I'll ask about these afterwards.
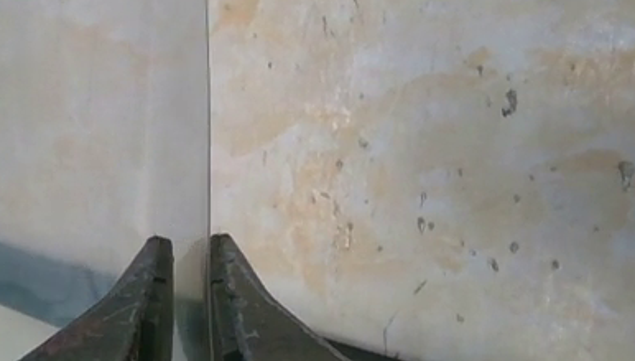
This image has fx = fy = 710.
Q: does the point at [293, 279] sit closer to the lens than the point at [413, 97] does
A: No
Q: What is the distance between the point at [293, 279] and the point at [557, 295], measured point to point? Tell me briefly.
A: That's roughly 7.9 cm.
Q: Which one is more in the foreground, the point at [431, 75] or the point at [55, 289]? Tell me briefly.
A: Pretty sure it's the point at [431, 75].
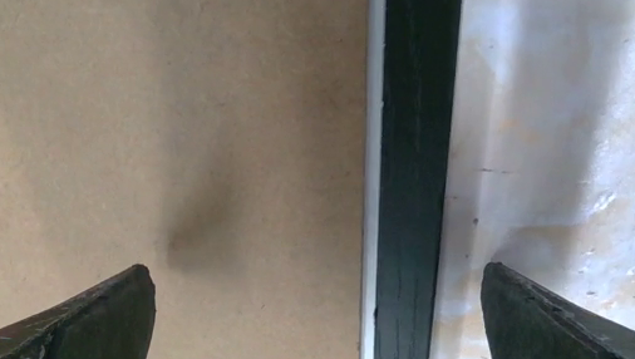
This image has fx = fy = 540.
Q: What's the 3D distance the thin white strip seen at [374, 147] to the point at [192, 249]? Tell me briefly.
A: The distance is about 6.0 cm.
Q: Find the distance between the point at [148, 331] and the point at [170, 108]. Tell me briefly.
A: My estimate is 5.8 cm.
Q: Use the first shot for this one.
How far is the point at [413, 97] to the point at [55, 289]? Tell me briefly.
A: 18.9 cm
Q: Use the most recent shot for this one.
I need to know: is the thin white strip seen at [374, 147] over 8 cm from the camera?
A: Yes
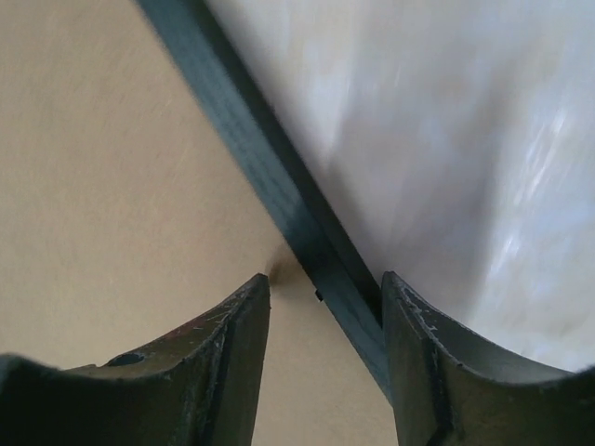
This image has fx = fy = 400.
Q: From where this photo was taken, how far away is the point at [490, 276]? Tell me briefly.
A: 13.3 cm, roughly.
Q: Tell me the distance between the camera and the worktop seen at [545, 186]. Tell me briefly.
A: Somewhere near 11.7 cm.
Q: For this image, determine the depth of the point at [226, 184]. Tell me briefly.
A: I'd say 15.4 cm.
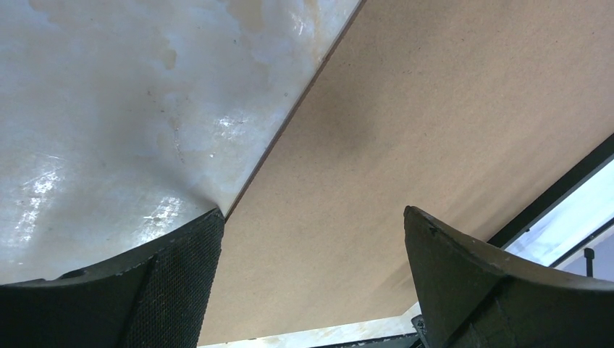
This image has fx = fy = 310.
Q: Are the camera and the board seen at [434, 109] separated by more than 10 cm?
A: Yes
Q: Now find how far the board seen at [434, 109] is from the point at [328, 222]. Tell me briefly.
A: Around 8.7 cm.
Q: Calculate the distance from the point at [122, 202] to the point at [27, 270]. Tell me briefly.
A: They're about 4.9 cm apart.
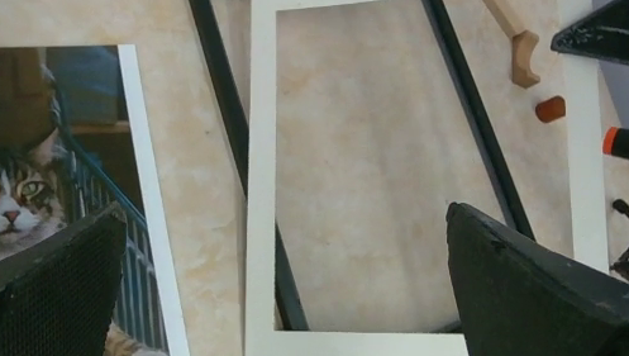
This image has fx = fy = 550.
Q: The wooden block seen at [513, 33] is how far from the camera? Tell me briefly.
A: Looks like 76.9 cm.
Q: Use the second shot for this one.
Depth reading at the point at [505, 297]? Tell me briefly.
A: Estimated at 12.7 cm.
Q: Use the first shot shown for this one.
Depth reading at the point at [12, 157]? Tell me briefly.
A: About 30.5 cm.
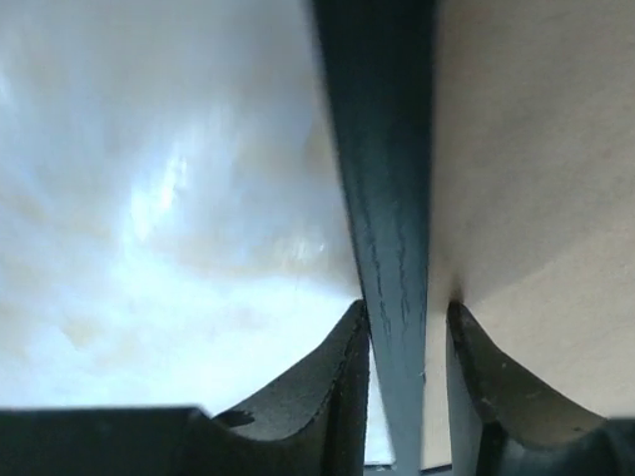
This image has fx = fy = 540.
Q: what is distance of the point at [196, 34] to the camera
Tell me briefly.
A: The point at [196, 34] sits about 7.9 cm away.
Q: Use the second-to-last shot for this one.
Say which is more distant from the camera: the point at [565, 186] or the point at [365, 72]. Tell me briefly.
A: Farther: the point at [565, 186]
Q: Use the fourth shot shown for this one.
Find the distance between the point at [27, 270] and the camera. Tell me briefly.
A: 12.4 cm.
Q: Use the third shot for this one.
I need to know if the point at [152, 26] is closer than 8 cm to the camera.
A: No
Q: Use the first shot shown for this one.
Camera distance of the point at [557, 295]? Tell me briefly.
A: The camera is 18.4 cm from the point at [557, 295].
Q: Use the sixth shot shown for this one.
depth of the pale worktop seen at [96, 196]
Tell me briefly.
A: Maybe 10.7 cm.
